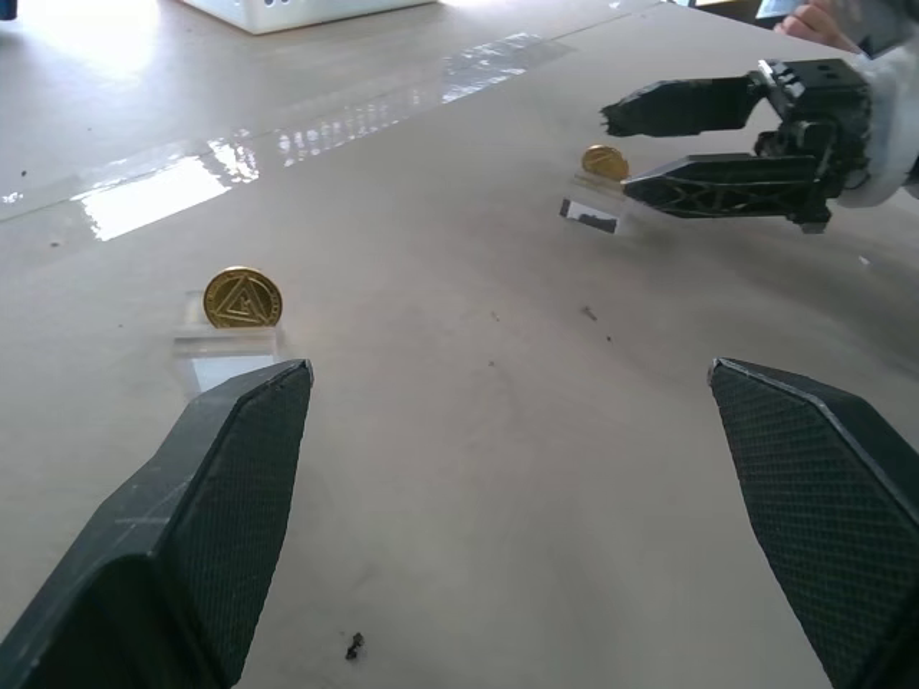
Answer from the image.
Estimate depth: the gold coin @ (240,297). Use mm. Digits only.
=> 182
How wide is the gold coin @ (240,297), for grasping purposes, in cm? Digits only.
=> 2
